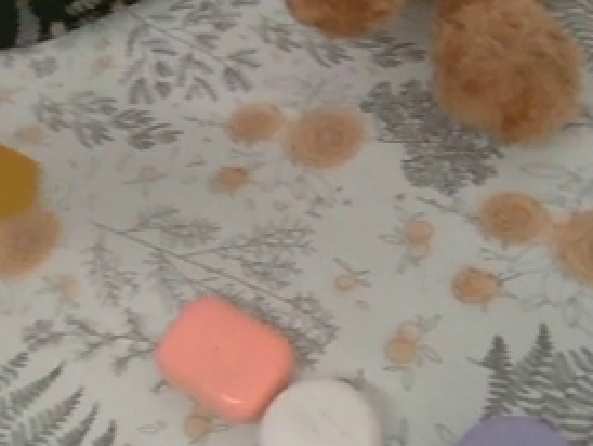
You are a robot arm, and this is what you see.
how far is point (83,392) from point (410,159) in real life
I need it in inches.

7.7 in.

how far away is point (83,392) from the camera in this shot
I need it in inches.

15.7 in.

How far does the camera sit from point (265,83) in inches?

19.1 in.

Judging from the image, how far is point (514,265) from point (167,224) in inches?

6.8 in.

